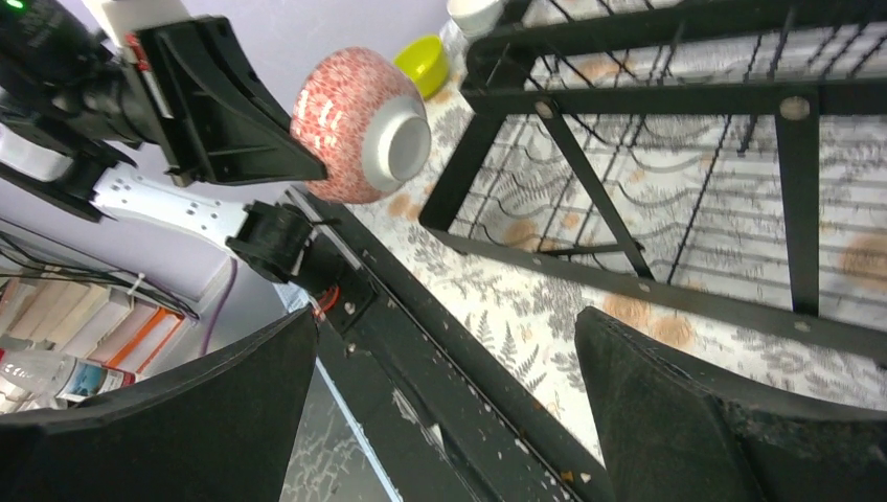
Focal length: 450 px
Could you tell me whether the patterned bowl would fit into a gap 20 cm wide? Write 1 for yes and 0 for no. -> 1
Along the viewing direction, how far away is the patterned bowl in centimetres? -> 28.9
